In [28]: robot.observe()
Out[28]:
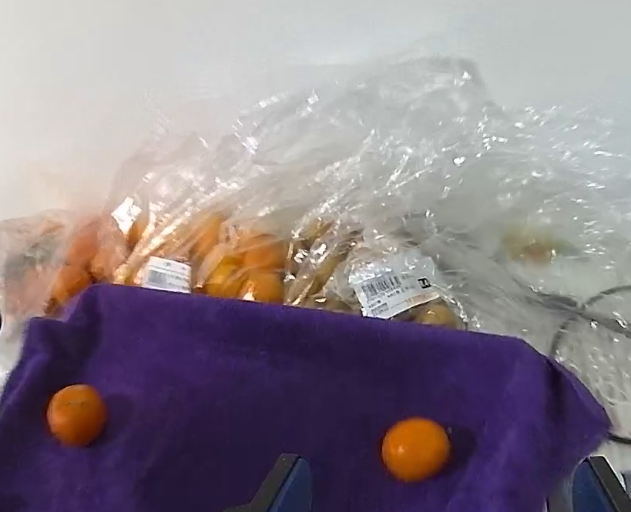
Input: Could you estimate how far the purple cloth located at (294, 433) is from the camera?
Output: 0.255 metres
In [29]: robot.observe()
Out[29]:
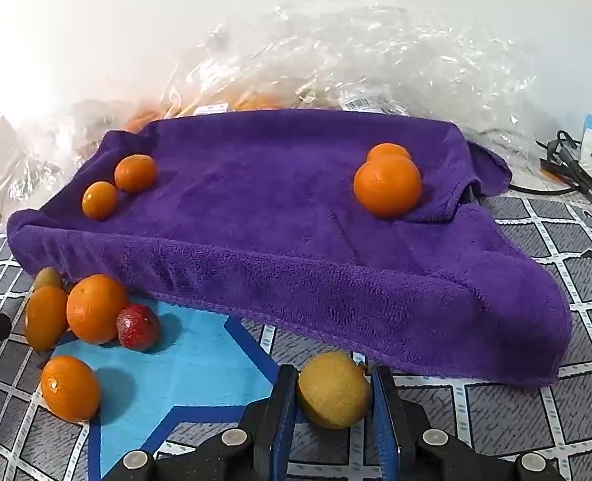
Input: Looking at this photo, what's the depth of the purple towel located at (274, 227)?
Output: 0.205 metres
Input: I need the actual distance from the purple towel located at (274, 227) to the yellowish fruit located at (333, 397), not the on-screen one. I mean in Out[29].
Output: 0.126 metres
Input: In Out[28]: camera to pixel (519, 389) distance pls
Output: 0.215 metres
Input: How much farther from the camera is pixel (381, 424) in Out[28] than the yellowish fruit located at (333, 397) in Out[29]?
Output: 0.150 metres
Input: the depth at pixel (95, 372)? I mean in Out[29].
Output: 0.141 metres
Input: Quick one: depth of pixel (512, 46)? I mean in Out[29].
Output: 0.235 metres
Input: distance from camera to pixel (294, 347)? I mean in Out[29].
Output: 0.141 metres
